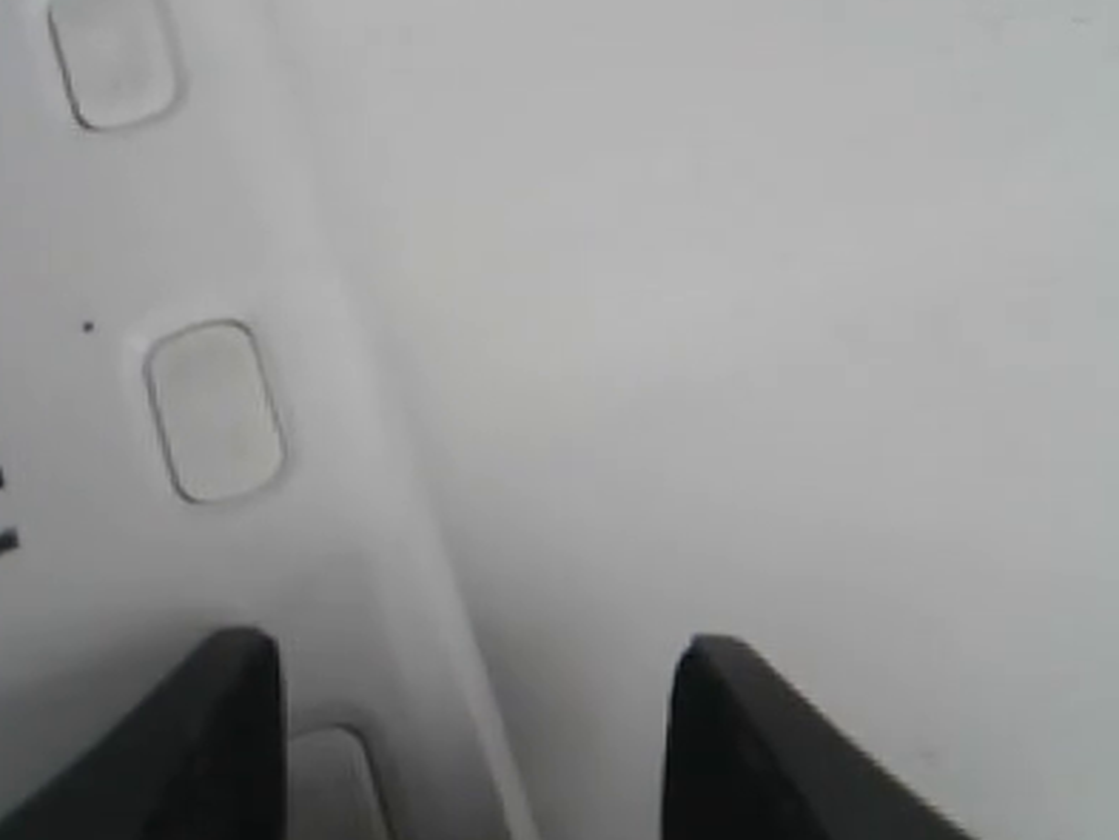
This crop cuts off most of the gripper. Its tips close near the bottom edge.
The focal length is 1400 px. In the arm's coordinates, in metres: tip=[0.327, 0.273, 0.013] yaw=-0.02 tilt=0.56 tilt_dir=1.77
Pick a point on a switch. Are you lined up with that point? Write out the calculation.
Switch: pixel (340, 835)
Going straight down, the gripper lands at: (475, 813)
Gap right in the image ≈ -0.012 m
Gap up in the image ≈ -0.002 m
Image right, in the arm's axes = (cos(yaw), sin(yaw)) = (cos(-0.02), sin(-0.02)) = (1.000, -0.020)
Image up, in the arm's axes = (-sin(yaw), cos(yaw)) = (0.020, 1.000)
Move = gap right × image right + gap up × image up = -0.012 × (1.000, -0.020) + (-0.002) × (0.020, 1.000) = (-0.012, -0.002) m
Target = tip + move = (0.327, 0.273) + (-0.012, -0.002) = (0.315, 0.271) m
Length of the move = √((-0.012)² + (-0.002)²) = 0.012 m
Lined up (within 0.02 m)? 0.012 < 0.02, so yes
